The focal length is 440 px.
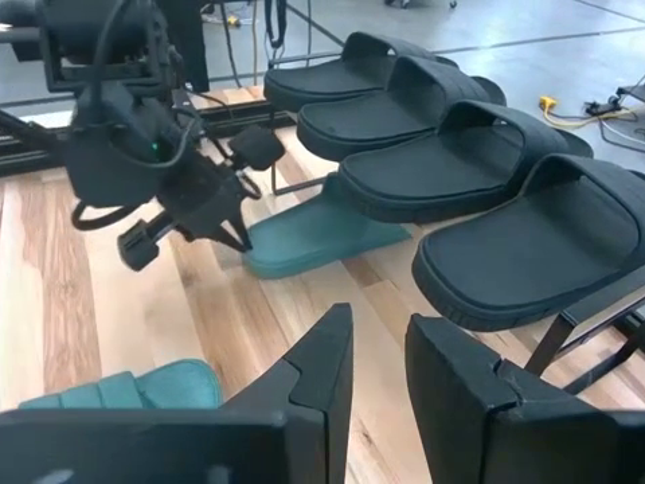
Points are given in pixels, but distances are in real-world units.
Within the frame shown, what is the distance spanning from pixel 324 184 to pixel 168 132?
0.846ft

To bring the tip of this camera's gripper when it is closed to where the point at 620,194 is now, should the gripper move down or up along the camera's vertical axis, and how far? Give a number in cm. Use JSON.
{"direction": "up", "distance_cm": 5.0}

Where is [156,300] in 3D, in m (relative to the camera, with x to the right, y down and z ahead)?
(-0.173, 0.061, 0.461)

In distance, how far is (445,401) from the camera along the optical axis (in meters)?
0.075

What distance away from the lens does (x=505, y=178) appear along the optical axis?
33.6 cm

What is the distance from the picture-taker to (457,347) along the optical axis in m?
0.078

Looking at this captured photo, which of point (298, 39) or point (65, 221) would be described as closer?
point (65, 221)

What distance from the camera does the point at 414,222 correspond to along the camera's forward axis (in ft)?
1.050

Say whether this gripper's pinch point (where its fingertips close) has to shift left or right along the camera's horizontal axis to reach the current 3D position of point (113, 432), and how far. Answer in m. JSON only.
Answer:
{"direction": "left", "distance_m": 0.031}

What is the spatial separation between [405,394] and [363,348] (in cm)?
5.9

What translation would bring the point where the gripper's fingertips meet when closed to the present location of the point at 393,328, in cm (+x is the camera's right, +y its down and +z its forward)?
(5.8, 6.9, 33.5)

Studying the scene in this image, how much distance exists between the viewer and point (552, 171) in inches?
12.60

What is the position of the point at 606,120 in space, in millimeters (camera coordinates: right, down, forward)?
(1810, -775, 2695)

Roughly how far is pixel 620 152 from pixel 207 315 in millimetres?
2736

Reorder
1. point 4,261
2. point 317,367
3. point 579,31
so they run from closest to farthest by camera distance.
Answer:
1. point 317,367
2. point 4,261
3. point 579,31

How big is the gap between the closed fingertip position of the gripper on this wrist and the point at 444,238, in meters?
0.180

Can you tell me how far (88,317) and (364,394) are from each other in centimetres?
28.4

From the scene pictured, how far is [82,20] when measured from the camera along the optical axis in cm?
31.0

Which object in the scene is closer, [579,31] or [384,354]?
[384,354]

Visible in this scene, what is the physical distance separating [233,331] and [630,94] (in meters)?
3.277

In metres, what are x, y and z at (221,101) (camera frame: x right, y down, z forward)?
(-0.179, -0.249, 0.781)

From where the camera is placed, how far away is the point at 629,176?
30.1 cm

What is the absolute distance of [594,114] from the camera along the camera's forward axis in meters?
2.715

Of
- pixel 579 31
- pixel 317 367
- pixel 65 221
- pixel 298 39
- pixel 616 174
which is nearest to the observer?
pixel 317 367

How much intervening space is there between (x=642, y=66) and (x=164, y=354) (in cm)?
426.2

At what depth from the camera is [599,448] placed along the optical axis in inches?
1.48

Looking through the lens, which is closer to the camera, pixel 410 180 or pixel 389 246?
pixel 410 180
